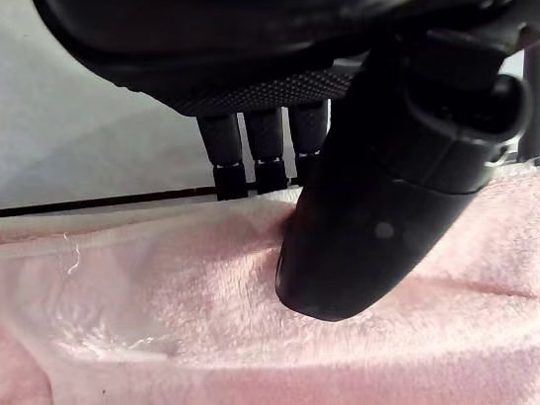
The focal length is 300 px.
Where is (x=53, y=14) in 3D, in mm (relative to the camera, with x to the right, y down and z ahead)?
(-32, -28, 48)

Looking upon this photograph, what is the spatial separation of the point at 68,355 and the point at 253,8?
0.175 meters

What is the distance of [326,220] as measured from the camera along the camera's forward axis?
0.064 meters

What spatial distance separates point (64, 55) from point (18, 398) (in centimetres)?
18.0

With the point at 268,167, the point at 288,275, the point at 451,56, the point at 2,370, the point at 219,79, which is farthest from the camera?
the point at 2,370

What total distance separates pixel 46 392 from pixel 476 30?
22.4 cm

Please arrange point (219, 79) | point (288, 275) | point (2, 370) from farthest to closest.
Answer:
point (2, 370) > point (288, 275) > point (219, 79)

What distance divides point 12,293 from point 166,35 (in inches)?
6.37

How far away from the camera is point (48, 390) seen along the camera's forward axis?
0.161 meters

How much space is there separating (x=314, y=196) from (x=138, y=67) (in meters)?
0.042

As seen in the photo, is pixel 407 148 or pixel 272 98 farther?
pixel 272 98

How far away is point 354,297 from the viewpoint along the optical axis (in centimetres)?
7.7

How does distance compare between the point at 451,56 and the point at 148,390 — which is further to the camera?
the point at 148,390

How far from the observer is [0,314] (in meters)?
0.152

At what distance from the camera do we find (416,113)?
43 mm

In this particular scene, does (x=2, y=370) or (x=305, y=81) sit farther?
(x=2, y=370)

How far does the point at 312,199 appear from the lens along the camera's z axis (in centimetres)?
6.8

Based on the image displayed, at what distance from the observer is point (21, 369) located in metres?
0.158

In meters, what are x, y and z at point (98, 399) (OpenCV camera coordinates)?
(-0.088, 0.101, 0.159)

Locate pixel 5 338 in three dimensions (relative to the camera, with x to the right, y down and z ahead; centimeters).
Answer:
(-13.0, 6.7, 15.5)

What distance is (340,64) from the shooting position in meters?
0.057

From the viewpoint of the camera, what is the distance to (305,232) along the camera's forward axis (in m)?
0.071

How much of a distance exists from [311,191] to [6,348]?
18.1 centimetres
